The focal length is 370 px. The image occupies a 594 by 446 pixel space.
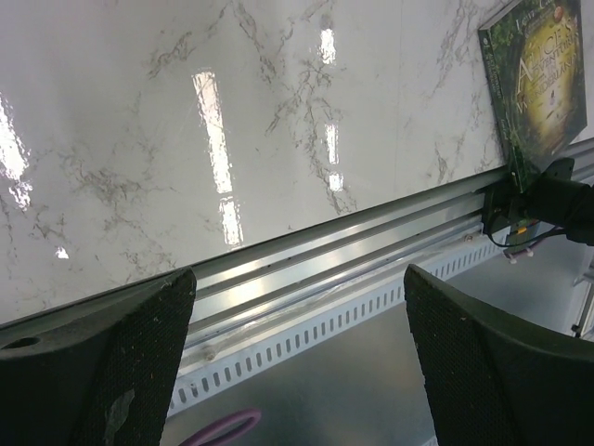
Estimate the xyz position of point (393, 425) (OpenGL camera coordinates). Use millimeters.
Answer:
(139, -305, -546)

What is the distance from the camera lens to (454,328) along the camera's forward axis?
9.6 centimetres

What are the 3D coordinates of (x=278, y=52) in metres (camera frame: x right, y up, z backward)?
(-0.017, 0.127, -0.268)

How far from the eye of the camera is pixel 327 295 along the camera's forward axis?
374 mm

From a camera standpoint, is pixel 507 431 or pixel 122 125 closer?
pixel 507 431

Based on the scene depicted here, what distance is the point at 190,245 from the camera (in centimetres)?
28.6

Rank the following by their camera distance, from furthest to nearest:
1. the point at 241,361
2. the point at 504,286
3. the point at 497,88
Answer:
the point at 504,286 > the point at 497,88 > the point at 241,361

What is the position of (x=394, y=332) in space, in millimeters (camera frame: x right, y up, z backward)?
(119, -139, -465)

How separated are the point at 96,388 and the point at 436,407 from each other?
9.4 centimetres

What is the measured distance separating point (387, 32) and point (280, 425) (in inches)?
16.49

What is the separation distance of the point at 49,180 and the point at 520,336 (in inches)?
10.05

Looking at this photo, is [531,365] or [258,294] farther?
[258,294]

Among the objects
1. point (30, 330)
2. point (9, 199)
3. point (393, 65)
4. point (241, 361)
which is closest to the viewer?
point (9, 199)

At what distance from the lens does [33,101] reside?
8.10 inches

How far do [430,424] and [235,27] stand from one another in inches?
25.64

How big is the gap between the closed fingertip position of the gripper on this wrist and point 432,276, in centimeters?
5.2

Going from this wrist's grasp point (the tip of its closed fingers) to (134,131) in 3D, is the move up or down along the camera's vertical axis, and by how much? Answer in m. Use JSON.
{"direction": "up", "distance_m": 0.079}

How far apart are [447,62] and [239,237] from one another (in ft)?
0.869

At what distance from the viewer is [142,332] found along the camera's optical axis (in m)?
0.098

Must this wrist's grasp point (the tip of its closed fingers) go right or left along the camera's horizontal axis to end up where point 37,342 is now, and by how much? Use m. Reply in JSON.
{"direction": "left", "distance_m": 0.052}

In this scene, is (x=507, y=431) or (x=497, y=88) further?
(x=497, y=88)

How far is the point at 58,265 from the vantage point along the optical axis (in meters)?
0.242

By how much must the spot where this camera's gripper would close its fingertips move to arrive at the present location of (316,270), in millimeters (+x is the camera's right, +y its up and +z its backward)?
(16, -28, -212)

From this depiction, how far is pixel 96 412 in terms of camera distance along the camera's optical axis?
77 mm

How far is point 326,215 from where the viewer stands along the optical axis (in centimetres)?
34.4

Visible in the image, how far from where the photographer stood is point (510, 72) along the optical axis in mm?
383

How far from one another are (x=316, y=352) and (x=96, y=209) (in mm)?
267
